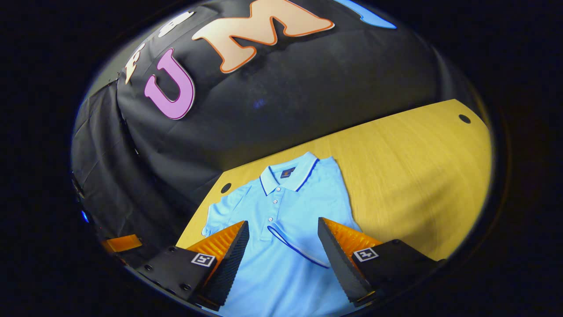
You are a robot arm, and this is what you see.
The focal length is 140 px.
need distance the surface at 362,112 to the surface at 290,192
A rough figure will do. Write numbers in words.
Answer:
thirty-two centimetres
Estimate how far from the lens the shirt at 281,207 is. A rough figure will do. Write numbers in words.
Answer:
twenty-nine centimetres
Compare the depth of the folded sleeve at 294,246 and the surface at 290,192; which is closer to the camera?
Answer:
the folded sleeve at 294,246
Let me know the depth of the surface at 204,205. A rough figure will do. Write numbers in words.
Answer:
forty-seven centimetres
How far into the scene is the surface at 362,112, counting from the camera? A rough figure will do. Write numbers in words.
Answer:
thirty-four centimetres
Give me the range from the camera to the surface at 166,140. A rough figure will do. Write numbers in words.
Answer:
forty-six centimetres
